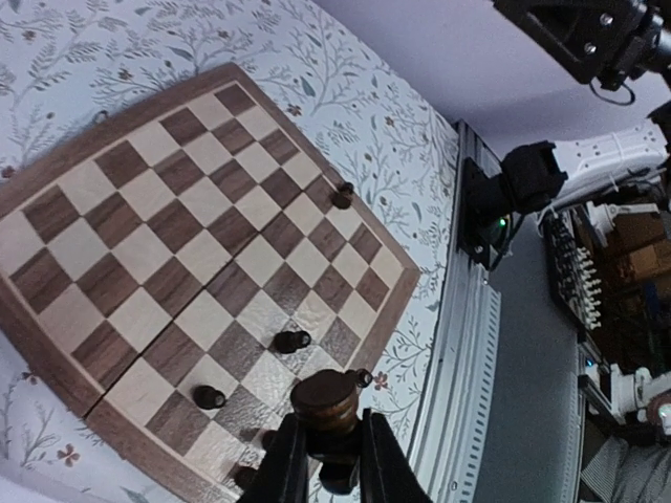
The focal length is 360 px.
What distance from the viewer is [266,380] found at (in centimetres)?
22.5

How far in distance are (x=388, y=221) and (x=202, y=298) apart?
0.24m

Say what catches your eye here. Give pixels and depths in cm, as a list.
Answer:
- metal rail (472, 347): 40.5 cm
- board (179, 210): 22.9 cm

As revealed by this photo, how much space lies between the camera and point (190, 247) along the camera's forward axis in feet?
0.74

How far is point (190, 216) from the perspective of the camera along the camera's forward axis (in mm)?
232

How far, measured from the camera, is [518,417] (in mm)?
429

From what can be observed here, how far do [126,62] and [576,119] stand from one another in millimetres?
737

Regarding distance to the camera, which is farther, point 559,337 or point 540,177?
point 559,337

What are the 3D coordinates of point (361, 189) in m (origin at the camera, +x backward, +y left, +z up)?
(-0.387, -0.031, 0.063)

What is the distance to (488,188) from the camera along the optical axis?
0.48m

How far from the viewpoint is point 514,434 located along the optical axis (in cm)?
41.2

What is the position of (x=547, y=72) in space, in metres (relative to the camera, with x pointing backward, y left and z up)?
(-0.510, -0.386, 0.312)

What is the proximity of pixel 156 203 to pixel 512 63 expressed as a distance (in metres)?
0.60

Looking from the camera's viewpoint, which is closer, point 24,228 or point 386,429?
point 386,429

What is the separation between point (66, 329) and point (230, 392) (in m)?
0.11

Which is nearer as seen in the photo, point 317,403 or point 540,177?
point 317,403

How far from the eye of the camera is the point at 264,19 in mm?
397

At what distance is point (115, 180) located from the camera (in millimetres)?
207
